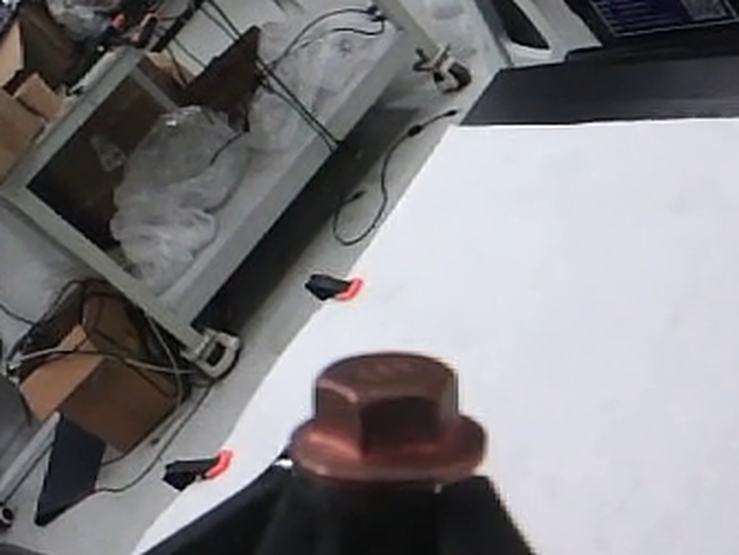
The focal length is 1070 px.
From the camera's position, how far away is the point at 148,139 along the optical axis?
2.757 m

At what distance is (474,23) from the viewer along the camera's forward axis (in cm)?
152.6

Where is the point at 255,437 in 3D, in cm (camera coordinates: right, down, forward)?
(-7.8, 11.0, 74.5)

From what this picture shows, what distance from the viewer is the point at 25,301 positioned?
2.700m

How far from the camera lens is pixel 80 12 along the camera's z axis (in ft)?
7.300

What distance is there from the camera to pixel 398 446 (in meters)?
0.104

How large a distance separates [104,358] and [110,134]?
0.647m

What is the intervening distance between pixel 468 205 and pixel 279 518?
2.152 ft

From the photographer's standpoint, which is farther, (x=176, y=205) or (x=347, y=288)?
(x=176, y=205)

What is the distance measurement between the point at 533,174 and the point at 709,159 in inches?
5.52

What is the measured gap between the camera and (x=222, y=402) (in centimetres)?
244.3

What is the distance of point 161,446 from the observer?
2512 mm

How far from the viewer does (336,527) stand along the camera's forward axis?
10.4cm

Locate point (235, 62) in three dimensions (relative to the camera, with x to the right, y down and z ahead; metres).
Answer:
(-0.354, -0.568, 2.827)

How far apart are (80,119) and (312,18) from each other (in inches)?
38.00

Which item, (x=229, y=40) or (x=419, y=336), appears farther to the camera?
(x=229, y=40)

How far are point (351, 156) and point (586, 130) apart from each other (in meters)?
2.142

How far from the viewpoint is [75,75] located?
2267mm

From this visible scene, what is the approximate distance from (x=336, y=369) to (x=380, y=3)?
2583mm

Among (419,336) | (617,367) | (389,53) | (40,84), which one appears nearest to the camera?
(617,367)

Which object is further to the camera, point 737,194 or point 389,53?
point 389,53

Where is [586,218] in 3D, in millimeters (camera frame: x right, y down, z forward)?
(132, -36, 650)

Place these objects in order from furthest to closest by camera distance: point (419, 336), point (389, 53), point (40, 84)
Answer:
point (389, 53)
point (40, 84)
point (419, 336)
